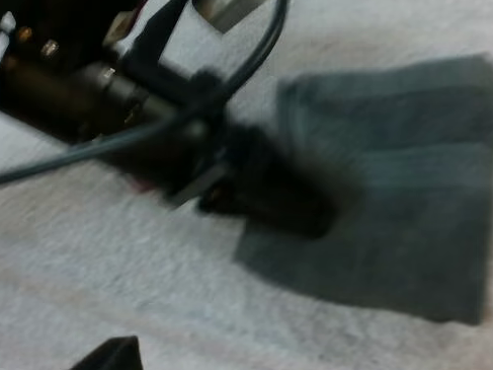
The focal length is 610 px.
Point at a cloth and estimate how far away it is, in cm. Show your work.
Pixel: (398, 143)
Endpoints: (358, 306), (378, 72)
Size in the image = √((378 - 358)² + (306 - 72)²) = 235 px
Actual size ≈ 15.2 cm
Distance from the camera = focal length · actual size / size in the image = 610 · 15.2 / 235 = 39.5 cm
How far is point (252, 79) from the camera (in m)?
0.44
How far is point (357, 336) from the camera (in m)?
0.36
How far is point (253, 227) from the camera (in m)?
0.40
